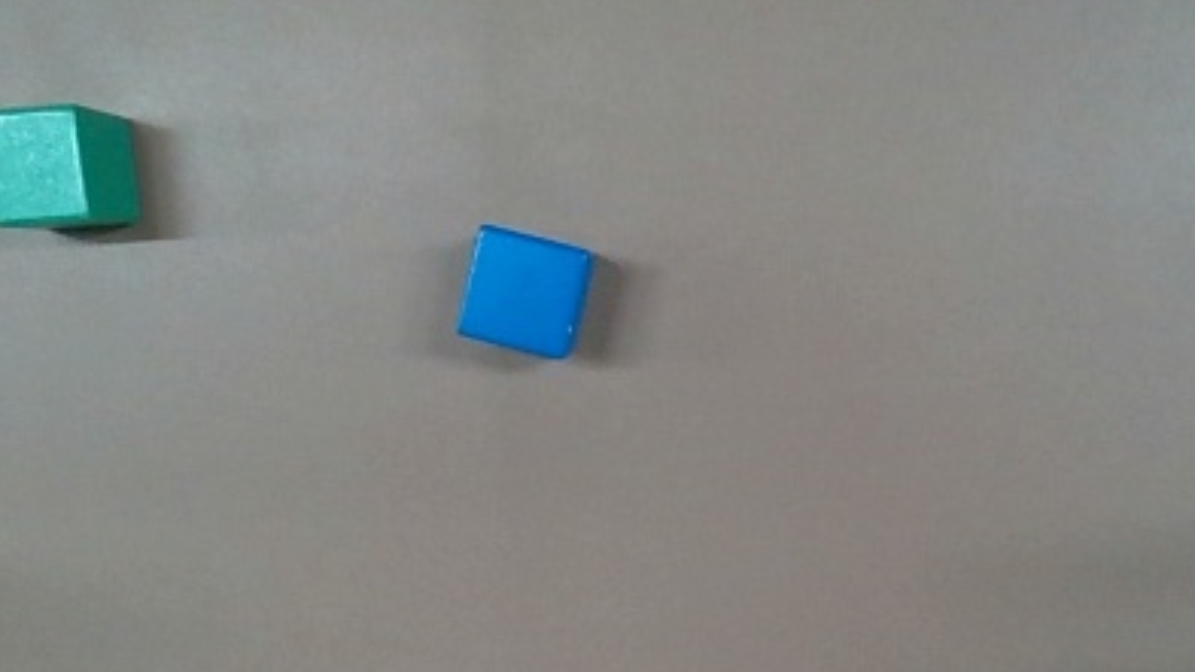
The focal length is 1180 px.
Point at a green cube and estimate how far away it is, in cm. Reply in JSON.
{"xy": [53, 165], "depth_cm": 51.5}
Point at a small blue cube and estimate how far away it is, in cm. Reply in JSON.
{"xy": [524, 296], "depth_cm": 51.0}
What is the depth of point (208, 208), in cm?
56.3
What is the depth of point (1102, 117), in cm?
53.6
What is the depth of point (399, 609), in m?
0.592
